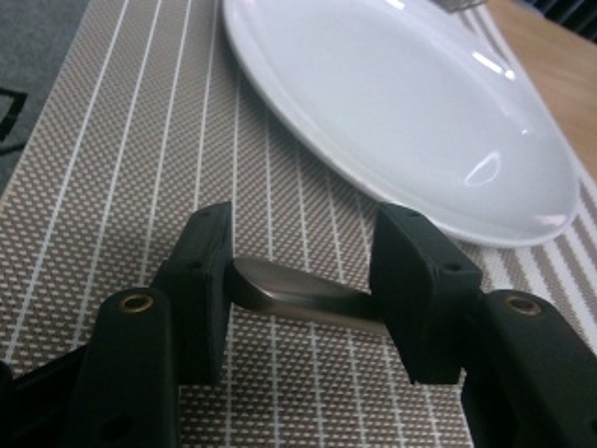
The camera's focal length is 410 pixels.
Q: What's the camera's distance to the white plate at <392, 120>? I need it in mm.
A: 207mm
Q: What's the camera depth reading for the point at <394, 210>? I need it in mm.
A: 98mm
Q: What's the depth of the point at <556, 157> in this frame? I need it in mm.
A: 231mm
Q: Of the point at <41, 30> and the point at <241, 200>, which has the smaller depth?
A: the point at <241, 200>
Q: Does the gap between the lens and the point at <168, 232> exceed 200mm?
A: no
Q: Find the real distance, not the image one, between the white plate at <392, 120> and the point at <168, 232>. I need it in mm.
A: 134mm
